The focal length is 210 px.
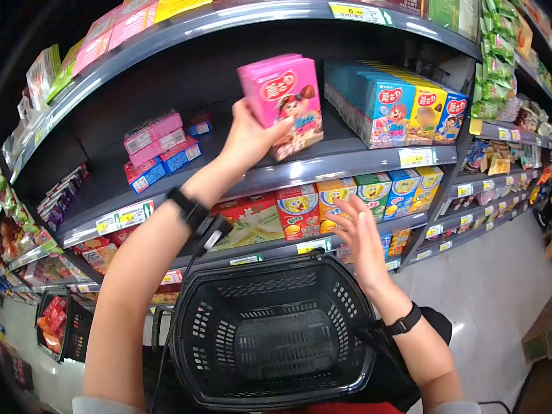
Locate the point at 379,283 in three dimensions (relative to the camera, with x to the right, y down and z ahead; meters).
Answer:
(0.130, 0.096, 0.234)

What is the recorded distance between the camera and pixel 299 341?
66.6 centimetres

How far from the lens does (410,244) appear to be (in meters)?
0.70

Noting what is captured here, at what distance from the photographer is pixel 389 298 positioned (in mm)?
228

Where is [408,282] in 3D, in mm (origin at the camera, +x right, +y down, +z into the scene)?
(585, 332, 770)

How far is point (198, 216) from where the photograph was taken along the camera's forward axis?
24.7cm

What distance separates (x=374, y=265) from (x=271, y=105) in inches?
9.43

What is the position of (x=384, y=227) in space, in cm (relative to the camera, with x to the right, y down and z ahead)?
(37.9, 6.8, 67.3)

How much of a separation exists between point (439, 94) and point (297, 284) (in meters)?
0.60

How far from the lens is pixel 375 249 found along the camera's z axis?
0.24m

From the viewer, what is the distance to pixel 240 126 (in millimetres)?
268

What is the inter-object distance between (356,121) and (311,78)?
0.637 feet

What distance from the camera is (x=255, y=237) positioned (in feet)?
1.82

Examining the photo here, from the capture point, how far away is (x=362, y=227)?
245 millimetres

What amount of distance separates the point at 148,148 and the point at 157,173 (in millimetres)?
65

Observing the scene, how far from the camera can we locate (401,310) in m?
0.22
